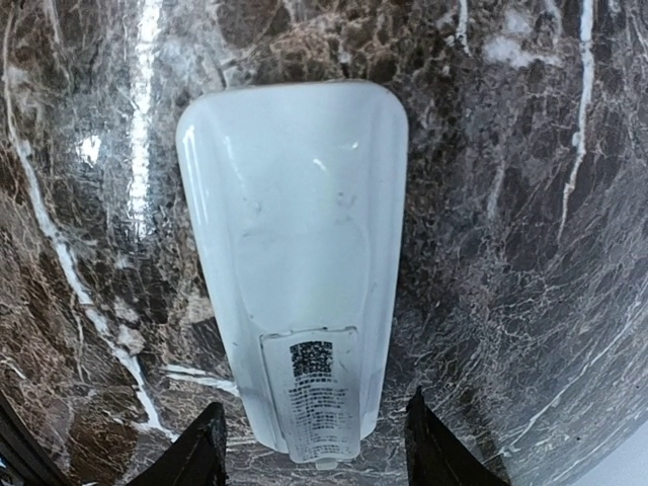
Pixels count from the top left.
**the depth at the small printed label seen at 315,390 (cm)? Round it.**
9 cm.

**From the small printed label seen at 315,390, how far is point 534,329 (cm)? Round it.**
10 cm.

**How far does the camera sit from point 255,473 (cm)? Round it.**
17 cm.

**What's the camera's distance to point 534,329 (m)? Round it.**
0.13 m.

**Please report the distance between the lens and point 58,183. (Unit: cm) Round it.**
8 cm.

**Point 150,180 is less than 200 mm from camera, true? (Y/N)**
Y.

